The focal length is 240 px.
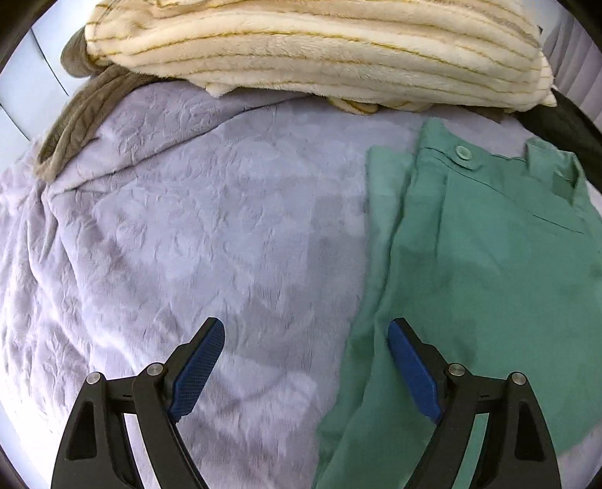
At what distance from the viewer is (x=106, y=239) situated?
18.5 centimetres

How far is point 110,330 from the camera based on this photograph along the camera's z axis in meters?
0.16

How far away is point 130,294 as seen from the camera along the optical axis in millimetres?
172

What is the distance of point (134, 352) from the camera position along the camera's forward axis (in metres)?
0.15

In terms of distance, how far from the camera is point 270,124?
0.24 meters

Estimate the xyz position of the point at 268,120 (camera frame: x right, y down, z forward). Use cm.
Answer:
(-3.6, -13.9, 23.8)

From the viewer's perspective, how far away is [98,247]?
0.599ft

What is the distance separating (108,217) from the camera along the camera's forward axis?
7.51 inches

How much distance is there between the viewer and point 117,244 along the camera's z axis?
185 millimetres

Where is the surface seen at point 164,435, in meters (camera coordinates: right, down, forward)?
(-0.037, 0.050, 0.039)

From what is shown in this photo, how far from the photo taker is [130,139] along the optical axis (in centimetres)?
18.8
